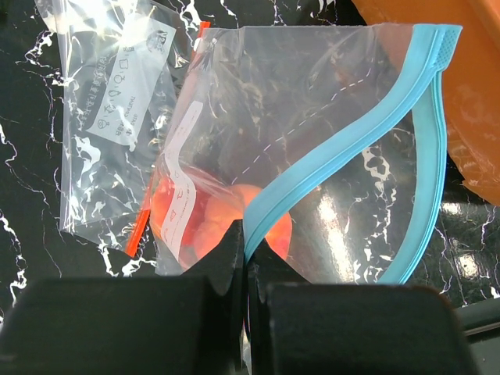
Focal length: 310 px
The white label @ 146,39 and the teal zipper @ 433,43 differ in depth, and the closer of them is the teal zipper.
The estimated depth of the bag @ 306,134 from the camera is 31.0 centimetres.
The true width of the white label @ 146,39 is 4.9 centimetres.
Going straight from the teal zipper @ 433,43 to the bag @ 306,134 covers 20.8 centimetres.
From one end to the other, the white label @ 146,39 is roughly 13.7 centimetres.
